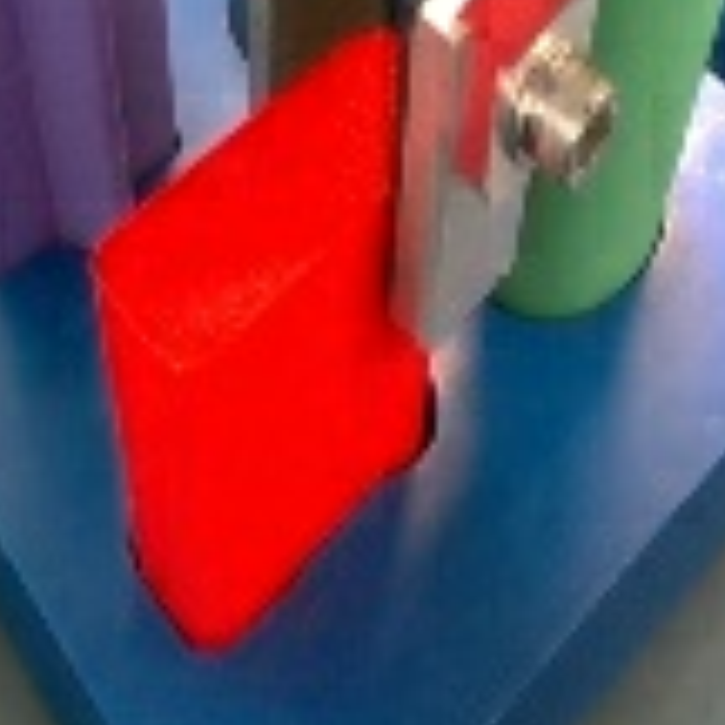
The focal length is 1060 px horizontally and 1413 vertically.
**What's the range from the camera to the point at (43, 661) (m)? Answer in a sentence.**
The range from the camera to the point at (43, 661) is 0.176 m.

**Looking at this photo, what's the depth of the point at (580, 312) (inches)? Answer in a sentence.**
The point at (580, 312) lies at roughly 7.9 in from the camera.

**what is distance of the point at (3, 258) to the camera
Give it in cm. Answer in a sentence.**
The depth of the point at (3, 258) is 18.9 cm.

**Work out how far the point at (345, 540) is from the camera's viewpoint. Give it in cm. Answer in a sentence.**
In camera coordinates, the point at (345, 540) has a depth of 17.6 cm.

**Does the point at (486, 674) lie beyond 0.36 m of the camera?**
No.

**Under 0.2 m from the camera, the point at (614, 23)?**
Yes.

